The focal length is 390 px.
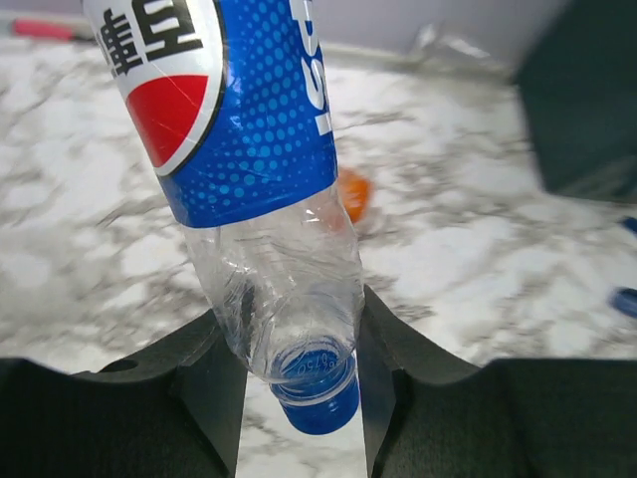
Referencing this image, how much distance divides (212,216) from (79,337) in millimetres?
309

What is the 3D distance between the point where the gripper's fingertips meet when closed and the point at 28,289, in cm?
30.5

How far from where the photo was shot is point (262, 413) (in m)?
0.344

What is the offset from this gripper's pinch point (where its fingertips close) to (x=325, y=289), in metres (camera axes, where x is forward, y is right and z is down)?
(-0.042, 0.008, -0.006)

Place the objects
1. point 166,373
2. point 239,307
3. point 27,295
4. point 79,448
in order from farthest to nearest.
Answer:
point 27,295, point 239,307, point 166,373, point 79,448

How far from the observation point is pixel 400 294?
0.417 meters

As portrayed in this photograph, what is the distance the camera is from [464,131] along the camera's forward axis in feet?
1.717

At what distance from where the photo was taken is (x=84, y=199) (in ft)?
1.207

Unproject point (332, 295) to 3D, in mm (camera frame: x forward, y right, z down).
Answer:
(109, 3, 14)

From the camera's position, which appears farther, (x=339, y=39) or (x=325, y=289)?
(x=339, y=39)

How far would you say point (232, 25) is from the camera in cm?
7.6

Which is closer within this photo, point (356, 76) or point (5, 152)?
point (5, 152)

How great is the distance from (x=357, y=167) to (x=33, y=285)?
1.119 feet

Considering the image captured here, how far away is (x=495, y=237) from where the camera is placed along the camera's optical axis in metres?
0.475

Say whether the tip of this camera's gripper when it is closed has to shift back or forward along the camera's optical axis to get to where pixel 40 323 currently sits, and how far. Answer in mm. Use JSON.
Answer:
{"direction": "forward", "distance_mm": 175}

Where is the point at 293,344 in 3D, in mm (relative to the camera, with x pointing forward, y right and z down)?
(109, -8, 28)

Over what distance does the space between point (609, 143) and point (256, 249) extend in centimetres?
47.5

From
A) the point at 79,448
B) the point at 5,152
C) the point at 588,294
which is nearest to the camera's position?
the point at 79,448

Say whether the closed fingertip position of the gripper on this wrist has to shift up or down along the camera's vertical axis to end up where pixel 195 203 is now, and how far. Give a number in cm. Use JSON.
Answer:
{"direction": "up", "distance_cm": 2.8}

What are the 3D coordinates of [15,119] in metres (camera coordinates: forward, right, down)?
(0.378, -0.300, -0.122)

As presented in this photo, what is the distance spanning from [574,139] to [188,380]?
536 millimetres

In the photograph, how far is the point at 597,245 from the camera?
51.3 cm

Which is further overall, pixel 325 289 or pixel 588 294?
pixel 588 294

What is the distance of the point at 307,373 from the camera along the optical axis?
0.377ft

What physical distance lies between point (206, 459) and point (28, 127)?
42.9 cm

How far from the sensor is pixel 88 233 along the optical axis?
35.8 cm

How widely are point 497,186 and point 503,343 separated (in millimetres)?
201
